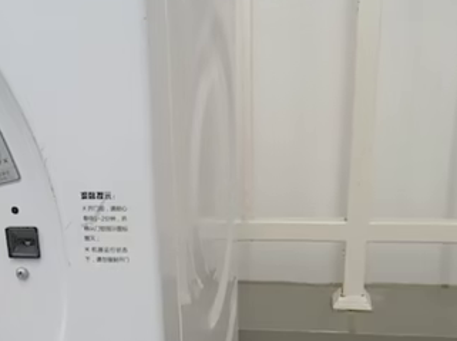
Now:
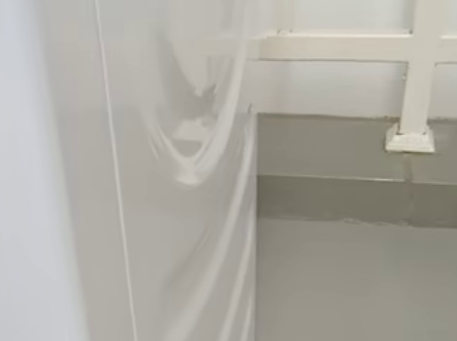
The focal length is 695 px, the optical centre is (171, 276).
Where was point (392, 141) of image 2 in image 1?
[337, 301]
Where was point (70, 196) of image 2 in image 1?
[164, 332]
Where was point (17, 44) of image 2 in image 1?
[147, 257]
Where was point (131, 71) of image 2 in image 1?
[186, 264]
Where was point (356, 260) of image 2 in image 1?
out of view
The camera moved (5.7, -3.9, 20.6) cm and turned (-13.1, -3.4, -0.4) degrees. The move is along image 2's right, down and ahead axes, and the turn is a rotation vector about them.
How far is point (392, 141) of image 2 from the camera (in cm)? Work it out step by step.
In image 1: (337, 301)
Lens distortion: small
With the camera's turn undone = (337, 301) rotated by (13.1, 3.4, 0.4) degrees = (385, 141)
Parallax in x = 385 − 392 = -7 px, too small to triangulate
Estimated depth ≈ 103.6 cm
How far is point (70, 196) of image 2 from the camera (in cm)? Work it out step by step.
In image 1: (164, 332)
Lens distortion: small
With the camera's turn undone = (164, 332) rotated by (13.1, 3.4, 0.4) degrees = (206, 172)
Parallax in x = 206 − 70 = 136 px
Pixels from centre = 206 − 171 = 35 px
Depth = (focal length × move right − pixels from centre × move ahead) / parallax = (695 × 5.7 − 35 × 20.6) / 136 = (3961.5 − 721) / 136 = 3240.5 / 136 = 23.8 cm
